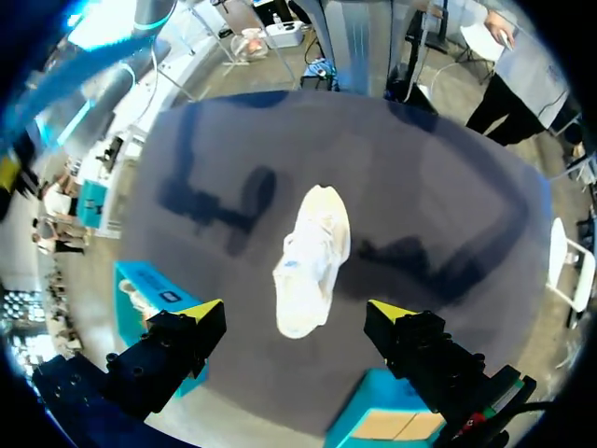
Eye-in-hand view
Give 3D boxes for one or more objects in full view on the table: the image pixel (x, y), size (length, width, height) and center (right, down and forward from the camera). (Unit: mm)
white shoe: [305, 275]; [259, 97, 154]; [28, 62, 327] mm

